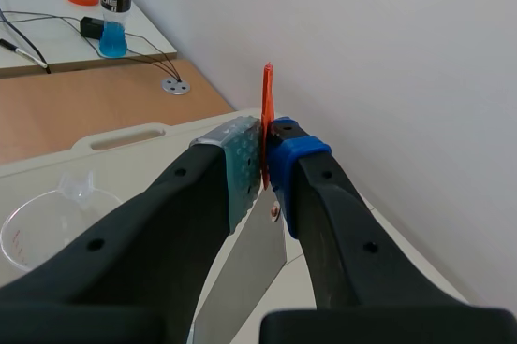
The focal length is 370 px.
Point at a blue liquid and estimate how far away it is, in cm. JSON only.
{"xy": [112, 43], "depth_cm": 97.5}
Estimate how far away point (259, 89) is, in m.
0.911
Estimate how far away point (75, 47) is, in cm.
95.4
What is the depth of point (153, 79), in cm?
98.4
